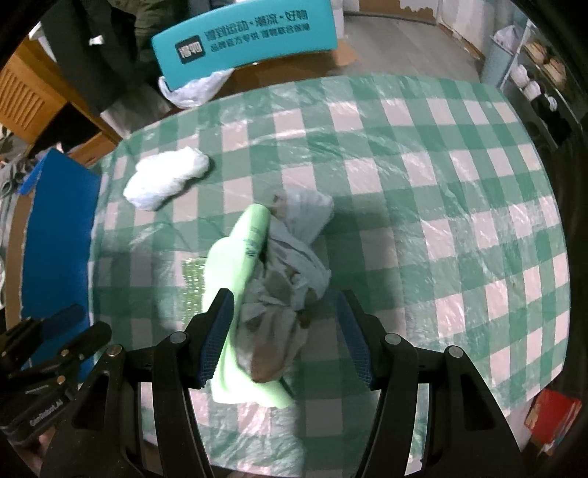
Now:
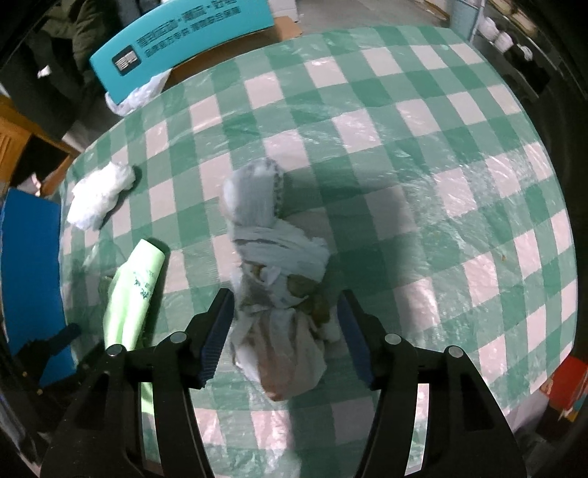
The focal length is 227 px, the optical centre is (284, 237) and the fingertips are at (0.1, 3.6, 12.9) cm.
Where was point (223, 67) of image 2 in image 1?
[310, 84]
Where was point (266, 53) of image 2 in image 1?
[349, 83]
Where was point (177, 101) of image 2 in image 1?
[261, 104]
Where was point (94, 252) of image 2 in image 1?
[146, 232]
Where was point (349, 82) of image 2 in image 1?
[416, 126]
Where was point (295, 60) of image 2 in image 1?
[373, 95]
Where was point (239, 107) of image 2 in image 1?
[323, 126]
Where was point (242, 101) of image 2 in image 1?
[326, 121]
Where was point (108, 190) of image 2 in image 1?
[182, 173]
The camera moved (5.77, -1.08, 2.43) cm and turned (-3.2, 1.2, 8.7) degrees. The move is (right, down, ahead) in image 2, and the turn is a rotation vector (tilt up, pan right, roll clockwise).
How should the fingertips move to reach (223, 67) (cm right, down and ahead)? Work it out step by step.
In image 1: (310, 84)
Lens distortion: too large to triangulate
Depth by eye: about 17.5 cm
Right of the camera: about -6.2 cm
Down from the camera: about -17.2 cm
Offset = (right, down, depth) - fingertips = (-6.2, -17.2, 17.5) - (0.1, 3.6, 12.9) = (-6.3, -20.8, 4.6) cm
Is that point where the fingertips would close? no
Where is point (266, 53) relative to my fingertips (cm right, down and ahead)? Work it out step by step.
In image 1: (349, 83)
Lens distortion: too large to triangulate
Depth by eye: about 16.8 cm
Right of the camera: about -1.8 cm
Down from the camera: about -18.0 cm
Offset = (right, down, depth) - fingertips = (-1.8, -18.0, 16.8) - (0.1, 3.6, 12.9) = (-1.9, -21.6, 3.9) cm
Is that point where the fingertips would close? no
